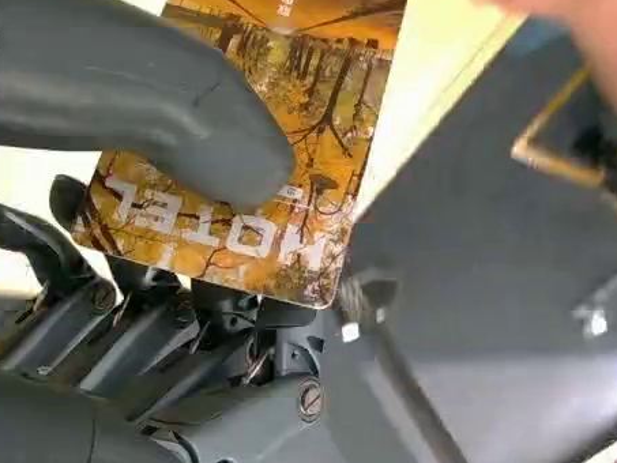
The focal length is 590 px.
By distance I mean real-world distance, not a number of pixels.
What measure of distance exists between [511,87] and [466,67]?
144.4 centimetres

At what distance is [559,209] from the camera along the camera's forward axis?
2.364 metres

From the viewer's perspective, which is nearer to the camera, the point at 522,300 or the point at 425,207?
the point at 425,207

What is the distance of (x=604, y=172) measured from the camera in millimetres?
2172

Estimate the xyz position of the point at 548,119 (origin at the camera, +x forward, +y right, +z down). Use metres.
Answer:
(1.904, 0.746, -0.348)

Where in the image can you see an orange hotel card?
[328, 90]

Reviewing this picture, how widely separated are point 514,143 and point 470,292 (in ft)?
2.712

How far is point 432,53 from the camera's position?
1.266 feet

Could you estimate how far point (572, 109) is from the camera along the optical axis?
1.934 meters

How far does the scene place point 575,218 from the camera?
247.3 centimetres

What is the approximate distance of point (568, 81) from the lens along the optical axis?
181.9 cm

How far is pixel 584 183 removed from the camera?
89.62 inches

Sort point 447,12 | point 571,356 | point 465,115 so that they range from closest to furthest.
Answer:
point 447,12 < point 465,115 < point 571,356

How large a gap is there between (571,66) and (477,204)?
1.723ft

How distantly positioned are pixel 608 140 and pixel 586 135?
0.313ft

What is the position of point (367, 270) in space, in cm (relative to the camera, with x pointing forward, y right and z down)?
(206.1, 20.1, 13.8)

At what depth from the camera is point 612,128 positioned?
2062mm

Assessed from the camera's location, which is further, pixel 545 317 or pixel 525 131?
pixel 545 317
